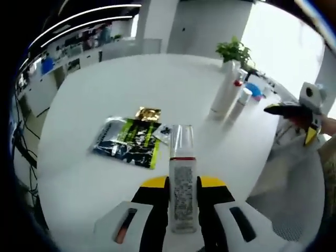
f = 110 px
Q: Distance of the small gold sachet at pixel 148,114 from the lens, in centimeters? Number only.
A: 29.7
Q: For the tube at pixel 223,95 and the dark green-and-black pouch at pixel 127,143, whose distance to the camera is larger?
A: tube
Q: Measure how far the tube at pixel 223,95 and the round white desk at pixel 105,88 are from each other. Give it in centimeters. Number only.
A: 42.8
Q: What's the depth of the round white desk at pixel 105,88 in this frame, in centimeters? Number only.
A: 35.5
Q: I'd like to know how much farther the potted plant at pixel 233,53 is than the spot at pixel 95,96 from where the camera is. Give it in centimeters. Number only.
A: 39.9
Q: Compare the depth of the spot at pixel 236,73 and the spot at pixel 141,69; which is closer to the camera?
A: spot at pixel 236,73
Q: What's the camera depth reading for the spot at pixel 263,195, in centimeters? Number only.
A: 18.2
